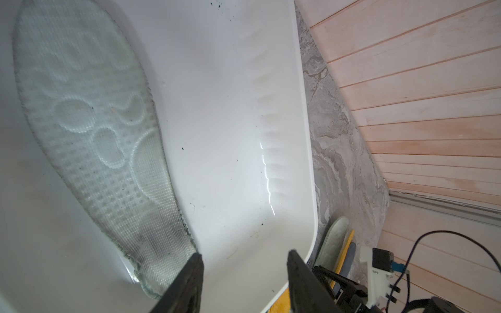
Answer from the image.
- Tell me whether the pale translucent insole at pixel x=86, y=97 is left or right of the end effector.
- Left!
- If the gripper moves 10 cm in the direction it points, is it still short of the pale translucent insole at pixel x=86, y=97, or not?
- no
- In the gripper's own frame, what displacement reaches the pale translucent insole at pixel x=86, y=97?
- Left: 12.3 cm, up: 6.8 cm, forward: 7.9 cm
